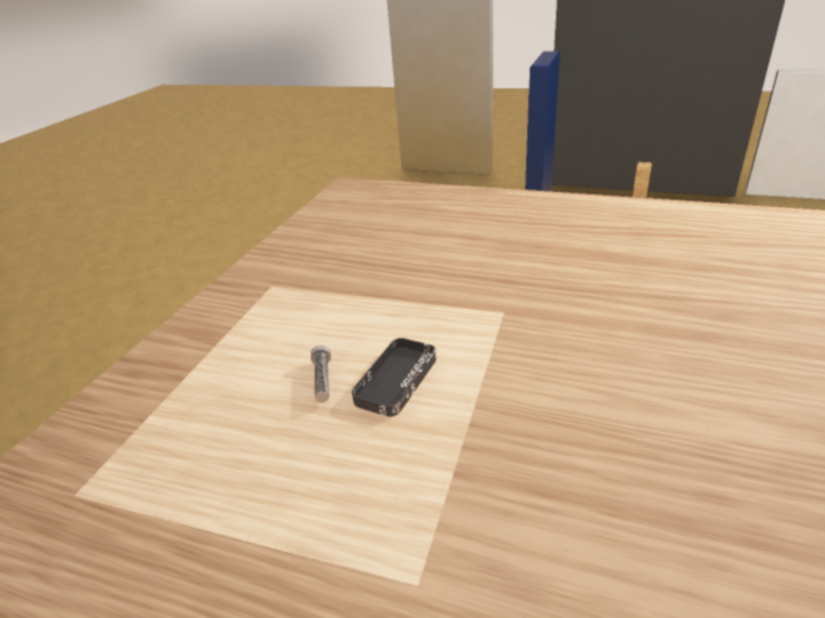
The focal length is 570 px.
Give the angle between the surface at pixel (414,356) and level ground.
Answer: 1 deg
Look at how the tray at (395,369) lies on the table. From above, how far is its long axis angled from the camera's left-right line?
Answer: 64 deg
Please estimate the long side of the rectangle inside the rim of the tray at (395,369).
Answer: 109 mm
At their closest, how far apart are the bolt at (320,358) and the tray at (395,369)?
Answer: 25 mm
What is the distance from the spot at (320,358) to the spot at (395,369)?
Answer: 89 mm
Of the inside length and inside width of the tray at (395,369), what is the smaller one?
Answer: 53 mm
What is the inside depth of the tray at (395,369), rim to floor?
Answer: 13 mm
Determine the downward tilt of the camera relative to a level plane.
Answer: 34 deg
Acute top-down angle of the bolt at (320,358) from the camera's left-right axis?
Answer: 81 deg
